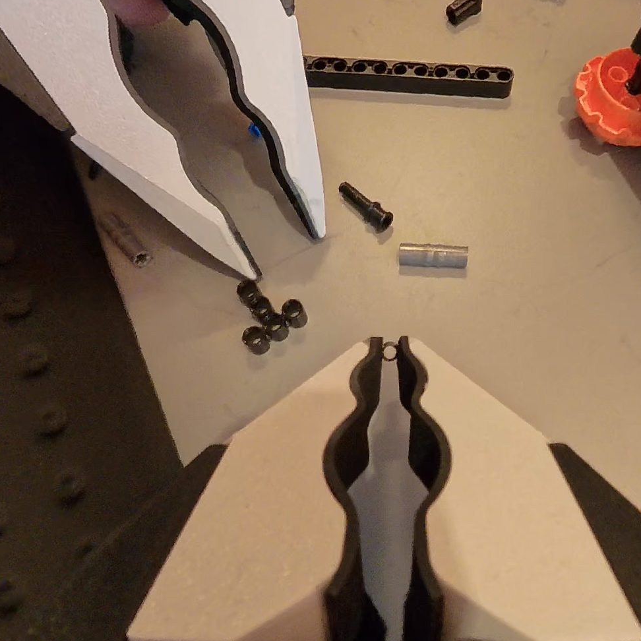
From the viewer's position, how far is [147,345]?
7.83 inches

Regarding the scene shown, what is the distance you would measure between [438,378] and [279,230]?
0.12 m

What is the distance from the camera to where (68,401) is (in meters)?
0.17

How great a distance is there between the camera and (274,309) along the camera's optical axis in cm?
19.3

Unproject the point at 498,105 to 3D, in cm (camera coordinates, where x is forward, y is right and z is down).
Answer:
(21.7, 7.2, -8.2)

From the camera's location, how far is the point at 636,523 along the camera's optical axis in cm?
7.0

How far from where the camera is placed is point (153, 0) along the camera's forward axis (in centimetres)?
20.5

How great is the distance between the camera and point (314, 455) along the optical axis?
90 millimetres

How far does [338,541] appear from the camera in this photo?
7.2 cm

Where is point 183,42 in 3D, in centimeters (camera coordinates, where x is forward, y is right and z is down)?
(25.8, -5.6, -11.5)

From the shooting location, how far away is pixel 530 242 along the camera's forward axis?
0.19 meters

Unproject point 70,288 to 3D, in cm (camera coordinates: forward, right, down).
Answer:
(19.6, -8.2, -0.8)

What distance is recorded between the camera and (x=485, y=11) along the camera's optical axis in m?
0.24
